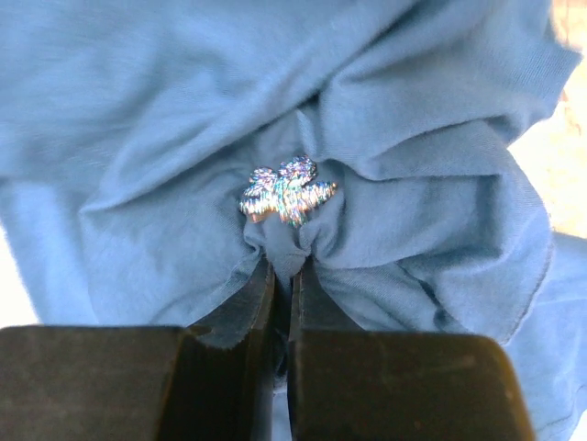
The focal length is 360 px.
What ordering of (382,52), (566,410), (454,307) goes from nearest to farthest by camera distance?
(382,52)
(454,307)
(566,410)

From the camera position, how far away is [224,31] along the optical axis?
12.7 cm

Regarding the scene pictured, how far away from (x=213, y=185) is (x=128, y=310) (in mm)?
61

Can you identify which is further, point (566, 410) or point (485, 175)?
point (566, 410)

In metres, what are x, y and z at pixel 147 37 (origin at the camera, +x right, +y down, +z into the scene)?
(-0.057, -0.068, 0.133)

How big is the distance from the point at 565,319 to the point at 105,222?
0.702 ft

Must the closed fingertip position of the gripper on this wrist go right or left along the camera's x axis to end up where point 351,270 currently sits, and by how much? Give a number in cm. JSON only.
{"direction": "right", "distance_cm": 2.6}

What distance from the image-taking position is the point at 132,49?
0.134m

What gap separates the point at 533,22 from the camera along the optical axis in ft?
0.440

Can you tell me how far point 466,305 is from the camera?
142 millimetres

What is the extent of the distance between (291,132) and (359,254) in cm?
5.4

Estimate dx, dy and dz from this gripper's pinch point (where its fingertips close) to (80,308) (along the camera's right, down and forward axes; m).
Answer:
(-0.096, 0.023, 0.015)

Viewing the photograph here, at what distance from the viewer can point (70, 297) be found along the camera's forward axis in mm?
165

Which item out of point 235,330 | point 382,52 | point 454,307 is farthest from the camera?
point 454,307

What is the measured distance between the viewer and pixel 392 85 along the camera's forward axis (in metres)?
0.124

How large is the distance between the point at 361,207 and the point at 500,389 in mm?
107

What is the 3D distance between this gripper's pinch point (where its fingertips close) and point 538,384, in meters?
0.144

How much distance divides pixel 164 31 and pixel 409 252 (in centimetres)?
12.3

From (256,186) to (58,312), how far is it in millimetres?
117

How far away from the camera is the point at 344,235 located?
0.137 meters

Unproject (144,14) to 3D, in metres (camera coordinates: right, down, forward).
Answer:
(-0.058, -0.075, 0.132)

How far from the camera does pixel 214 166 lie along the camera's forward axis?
146mm

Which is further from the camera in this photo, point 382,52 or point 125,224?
point 125,224

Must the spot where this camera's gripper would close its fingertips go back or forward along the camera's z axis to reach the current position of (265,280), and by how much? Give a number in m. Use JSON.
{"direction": "back", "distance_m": 0.038}

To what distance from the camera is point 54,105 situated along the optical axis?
0.453 feet

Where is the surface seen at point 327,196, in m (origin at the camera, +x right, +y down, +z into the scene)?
(0.011, -0.009, 0.139)
